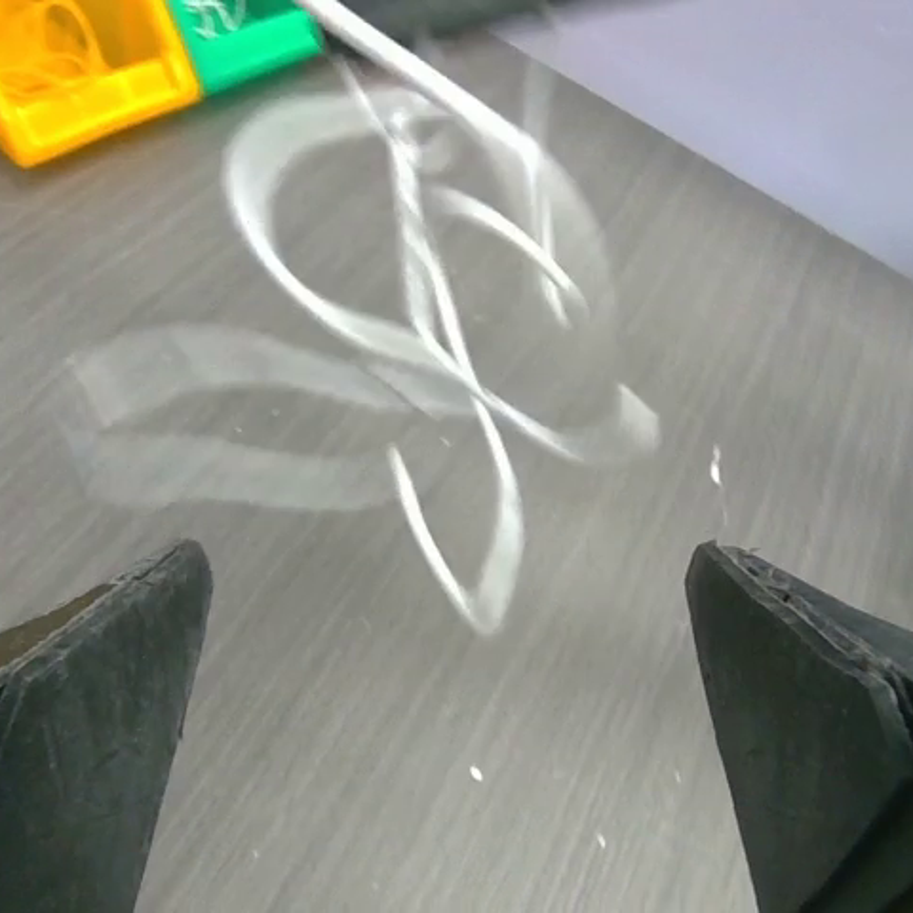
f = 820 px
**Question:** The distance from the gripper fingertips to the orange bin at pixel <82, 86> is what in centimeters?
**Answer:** 44.3 centimeters

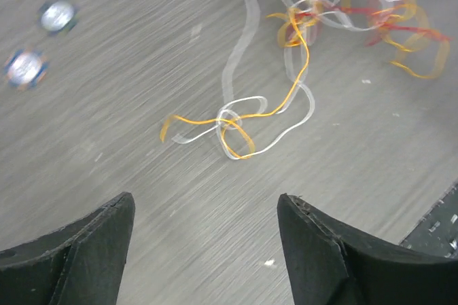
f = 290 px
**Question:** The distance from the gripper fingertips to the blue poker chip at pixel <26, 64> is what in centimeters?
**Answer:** 29.7 centimeters

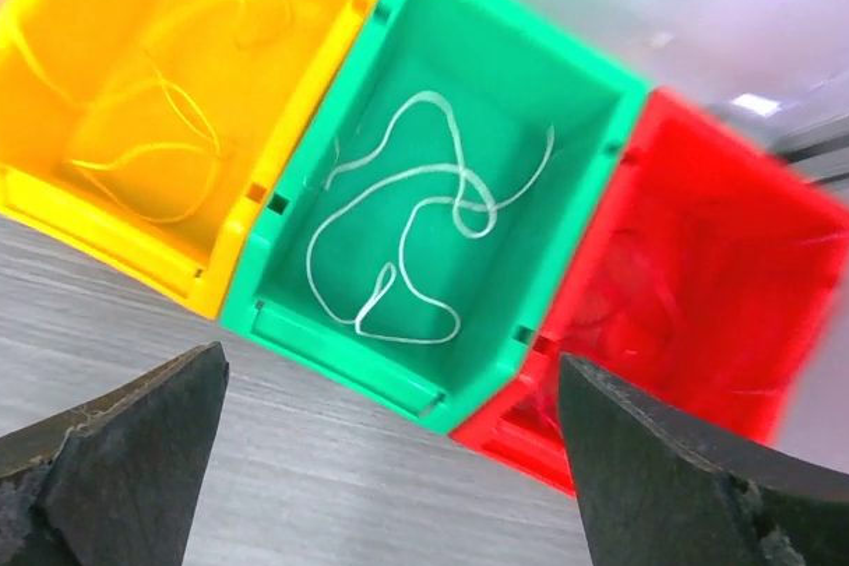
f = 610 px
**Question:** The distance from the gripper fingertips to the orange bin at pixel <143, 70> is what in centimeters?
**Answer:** 23.6 centimeters

